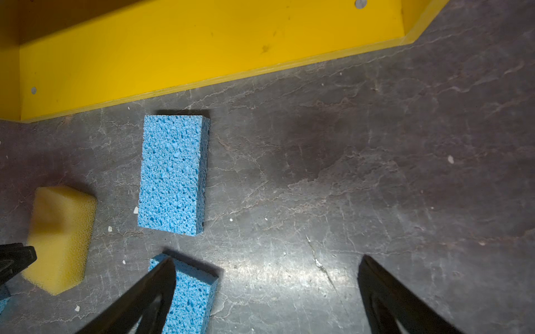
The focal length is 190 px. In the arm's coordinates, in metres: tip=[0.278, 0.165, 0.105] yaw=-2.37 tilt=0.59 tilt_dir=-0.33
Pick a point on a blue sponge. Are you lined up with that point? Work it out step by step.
Blue sponge: pixel (175, 136)
Where the gripper would land: (289, 222)
Error right in the image ~ -0.120 m
Error up in the image ~ 0.085 m
Image right, in the arm's axes = (cos(yaw), sin(yaw)) = (cos(-2.37), sin(-2.37)) = (-0.717, -0.697)
Image up, in the arm's axes = (-sin(yaw), cos(yaw)) = (0.697, -0.717)
Move = error right * image right + error up * image up = -0.120 * (-0.717, -0.697) + 0.085 * (0.697, -0.717) = (0.145, 0.023) m
Goal = tip + move = (0.278, 0.165) + (0.145, 0.023) = (0.423, 0.188) m
Distance to move = sqrt(0.145**2 + 0.023**2) = 0.147 m
Lined up (within 0.02 m)? 0.147 >= 0.02, so no
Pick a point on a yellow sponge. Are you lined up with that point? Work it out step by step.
Yellow sponge: pixel (64, 208)
Where the gripper would land: (289, 222)
Error right in the image ~ -0.273 m
Error up in the image ~ 0.008 m
Image right, in the arm's axes = (cos(yaw), sin(yaw)) = (cos(-2.37), sin(-2.37)) = (-0.717, -0.697)
Image up, in the arm's axes = (-sin(yaw), cos(yaw)) = (0.697, -0.717)
Move = error right * image right + error up * image up = -0.273 * (-0.717, -0.697) + 0.008 * (0.697, -0.717) = (0.201, 0.185) m
Goal = tip + move = (0.278, 0.165) + (0.201, 0.185) = (0.479, 0.350) m
Distance to move = sqrt(0.201**2 + 0.185**2) = 0.273 m
Lined up (within 0.02 m)? 0.273 >= 0.02, so no
